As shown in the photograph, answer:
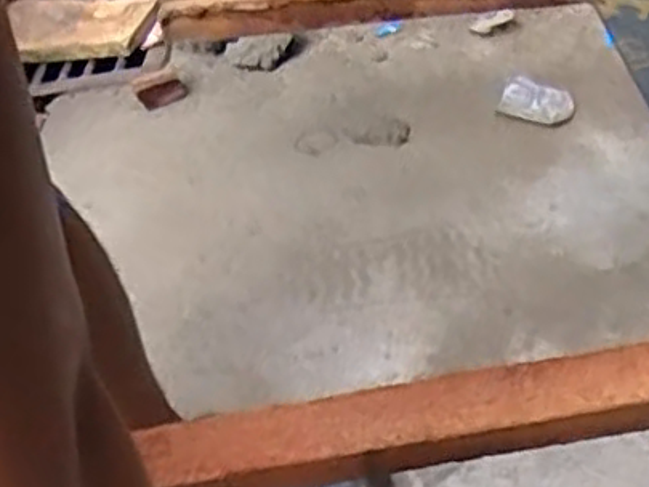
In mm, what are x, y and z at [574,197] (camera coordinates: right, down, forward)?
(320, -57, 1123)

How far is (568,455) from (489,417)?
0.928 ft

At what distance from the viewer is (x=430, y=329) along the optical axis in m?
1.022

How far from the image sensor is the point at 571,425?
2.021ft

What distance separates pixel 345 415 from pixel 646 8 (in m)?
0.571

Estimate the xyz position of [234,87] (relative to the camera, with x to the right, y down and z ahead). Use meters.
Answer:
(-0.128, -0.246, 1.474)

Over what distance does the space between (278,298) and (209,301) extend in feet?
0.359

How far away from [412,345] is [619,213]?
0.307 m

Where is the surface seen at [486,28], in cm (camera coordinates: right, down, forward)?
(26.7, -34.9, 144.4)

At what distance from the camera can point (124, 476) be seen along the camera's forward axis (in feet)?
1.051

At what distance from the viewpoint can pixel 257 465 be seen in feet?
2.053

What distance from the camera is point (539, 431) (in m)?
0.617

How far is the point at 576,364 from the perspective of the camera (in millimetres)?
629

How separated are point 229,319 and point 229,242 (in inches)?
5.27

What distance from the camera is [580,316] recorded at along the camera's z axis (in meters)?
0.978

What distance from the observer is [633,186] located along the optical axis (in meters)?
1.103

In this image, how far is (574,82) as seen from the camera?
51.21 inches
